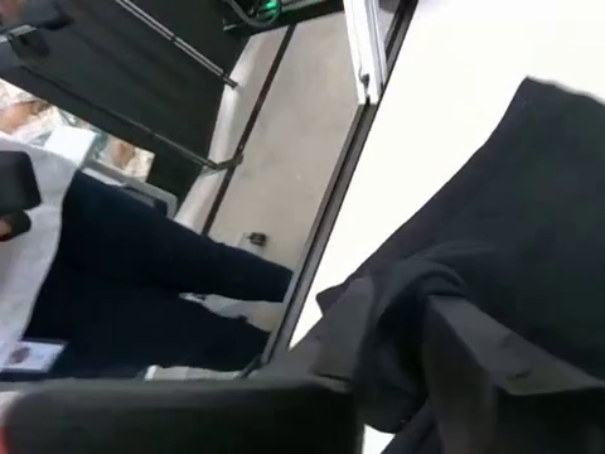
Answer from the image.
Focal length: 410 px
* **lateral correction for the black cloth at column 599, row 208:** right: 10.8 cm
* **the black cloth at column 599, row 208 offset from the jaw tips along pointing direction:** 9.3 cm
